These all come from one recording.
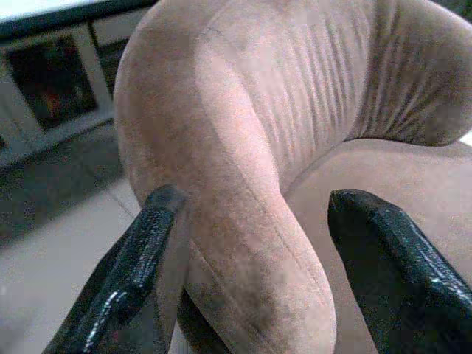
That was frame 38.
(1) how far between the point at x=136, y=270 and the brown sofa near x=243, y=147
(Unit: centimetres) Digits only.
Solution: 24.8
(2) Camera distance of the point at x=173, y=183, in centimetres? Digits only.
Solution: 25.4
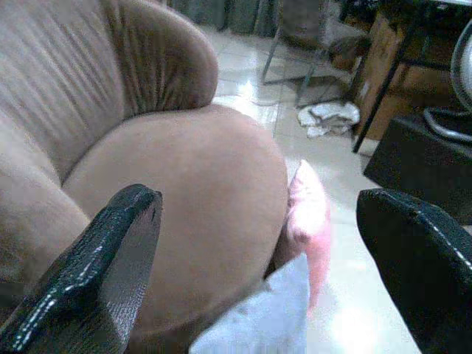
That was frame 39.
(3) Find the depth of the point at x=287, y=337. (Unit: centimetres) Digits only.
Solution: 48.2
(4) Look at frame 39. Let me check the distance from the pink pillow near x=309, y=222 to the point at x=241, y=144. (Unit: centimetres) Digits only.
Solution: 25.2
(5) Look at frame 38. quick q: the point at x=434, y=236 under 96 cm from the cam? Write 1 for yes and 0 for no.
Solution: 1
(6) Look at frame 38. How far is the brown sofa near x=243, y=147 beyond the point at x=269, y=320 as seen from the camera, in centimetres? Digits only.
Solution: 7.2
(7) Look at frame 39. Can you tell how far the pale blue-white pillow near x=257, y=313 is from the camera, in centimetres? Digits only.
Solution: 48.1
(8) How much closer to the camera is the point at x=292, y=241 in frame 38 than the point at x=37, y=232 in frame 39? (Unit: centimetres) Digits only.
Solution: 6.6
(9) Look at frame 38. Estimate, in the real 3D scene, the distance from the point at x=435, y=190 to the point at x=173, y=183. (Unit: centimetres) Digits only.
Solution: 54.6
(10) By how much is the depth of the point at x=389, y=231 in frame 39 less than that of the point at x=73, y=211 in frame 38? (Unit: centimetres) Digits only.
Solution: 90.3
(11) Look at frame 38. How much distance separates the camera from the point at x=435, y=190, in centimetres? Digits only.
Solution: 57.8
